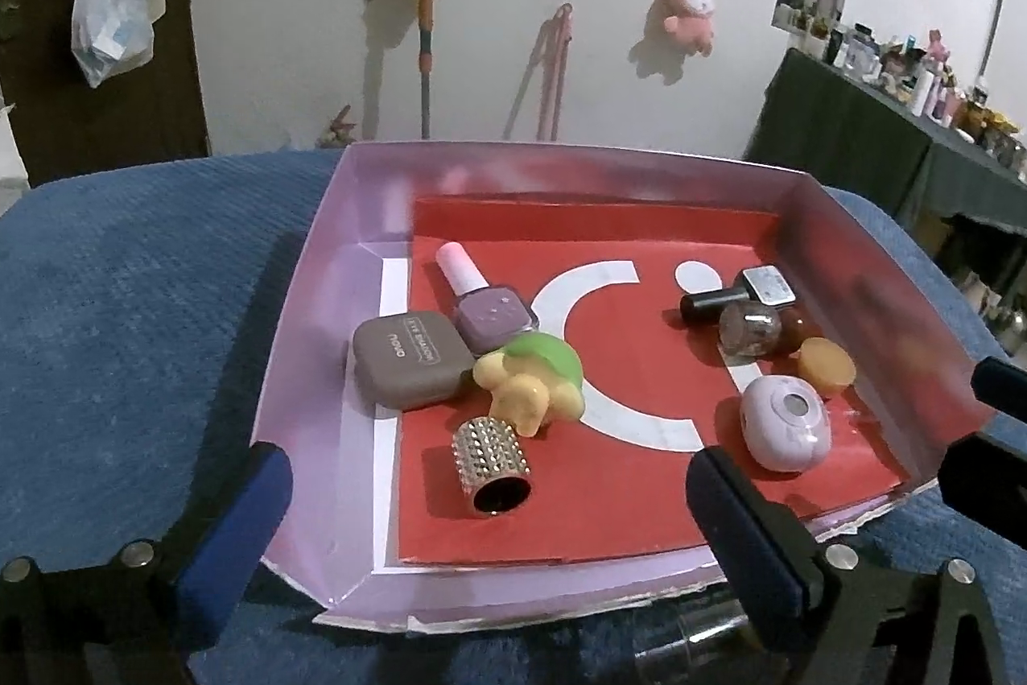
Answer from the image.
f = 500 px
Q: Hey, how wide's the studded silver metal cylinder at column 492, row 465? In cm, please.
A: about 2.4 centimetres
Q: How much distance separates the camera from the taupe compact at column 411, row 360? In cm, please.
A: about 21.1 centimetres
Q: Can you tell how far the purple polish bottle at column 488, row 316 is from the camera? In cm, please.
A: about 23.4 centimetres
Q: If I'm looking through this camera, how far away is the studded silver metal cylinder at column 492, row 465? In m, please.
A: about 0.167 metres
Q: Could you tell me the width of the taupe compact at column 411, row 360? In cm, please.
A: about 5.0 centimetres
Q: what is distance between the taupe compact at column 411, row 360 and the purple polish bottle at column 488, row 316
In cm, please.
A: about 4.4 centimetres
